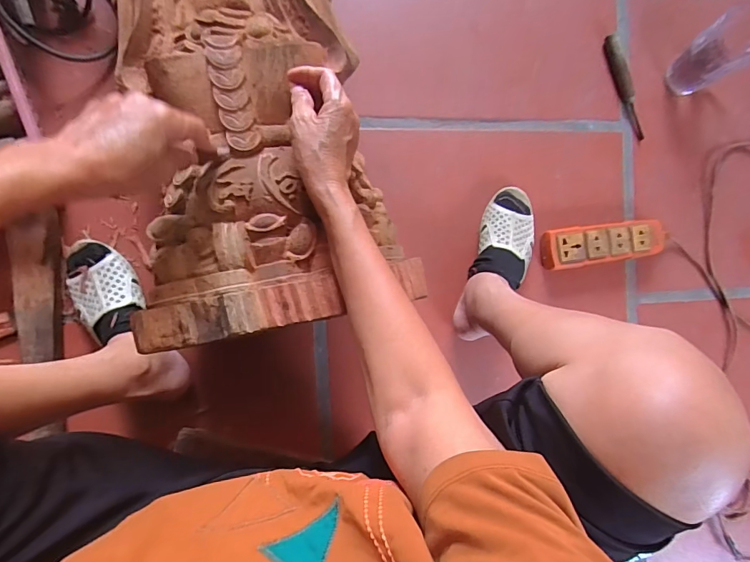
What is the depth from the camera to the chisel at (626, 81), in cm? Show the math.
Edges: (608, 35), (641, 141)
Actual span across the view ≈ 18.3 cm
Span in pixels = √((641 - 608)² + (141 - 35)²) = 111 px
Focal length ≈ 430 px
Depth = focal length × actual span / span in pixels = 430 × 18.3 / 111 = 70.9 cm
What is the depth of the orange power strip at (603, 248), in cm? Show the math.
Edges: (540, 252), (665, 235)
Actual span across the view ≈ 20.2 cm
Span in pixels = √((665 - 540)² + (252 - 235)²) = 126 px
Depth = focal length × actual span / span in pixels = 430 × 20.2 / 126 = 68.9 cm
